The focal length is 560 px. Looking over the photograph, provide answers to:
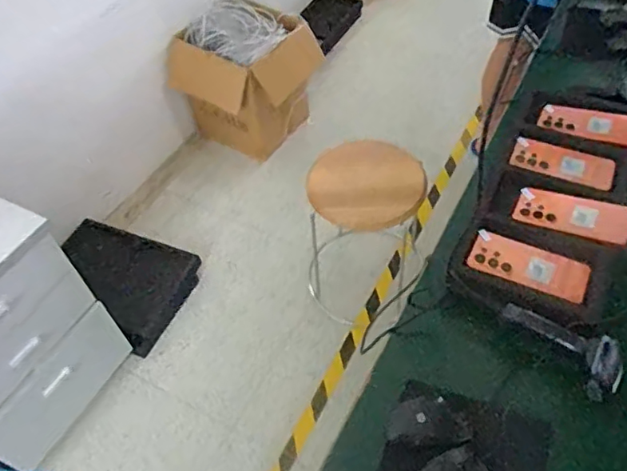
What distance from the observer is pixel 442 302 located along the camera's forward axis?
77.7cm

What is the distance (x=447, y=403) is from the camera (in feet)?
2.343

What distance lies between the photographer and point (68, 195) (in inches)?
67.53

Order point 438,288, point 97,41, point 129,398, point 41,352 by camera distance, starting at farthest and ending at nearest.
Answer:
point 97,41 → point 129,398 → point 41,352 → point 438,288

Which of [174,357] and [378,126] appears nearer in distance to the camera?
[174,357]

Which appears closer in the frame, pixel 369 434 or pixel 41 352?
pixel 369 434

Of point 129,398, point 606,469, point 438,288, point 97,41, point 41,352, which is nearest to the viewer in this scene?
point 606,469

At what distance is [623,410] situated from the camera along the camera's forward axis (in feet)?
2.156

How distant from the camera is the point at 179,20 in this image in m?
2.191

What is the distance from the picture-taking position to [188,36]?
1.726 meters

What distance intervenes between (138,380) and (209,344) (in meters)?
0.199

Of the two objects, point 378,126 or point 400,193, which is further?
point 378,126

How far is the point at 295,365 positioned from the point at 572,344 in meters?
0.905

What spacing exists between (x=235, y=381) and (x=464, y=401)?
35.22 inches

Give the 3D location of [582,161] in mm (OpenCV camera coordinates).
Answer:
(453, -125, 904)

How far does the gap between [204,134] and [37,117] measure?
0.495 metres

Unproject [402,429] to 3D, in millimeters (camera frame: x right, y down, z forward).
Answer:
(115, 248, 711)

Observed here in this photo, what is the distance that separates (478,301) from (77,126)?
4.712 ft

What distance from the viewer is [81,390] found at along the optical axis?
139.0 centimetres

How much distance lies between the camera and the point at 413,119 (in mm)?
1941

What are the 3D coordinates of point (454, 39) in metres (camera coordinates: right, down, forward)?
(0.522, -0.720, 2.012)

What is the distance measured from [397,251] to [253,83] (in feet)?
2.231

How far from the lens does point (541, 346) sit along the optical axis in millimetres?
711
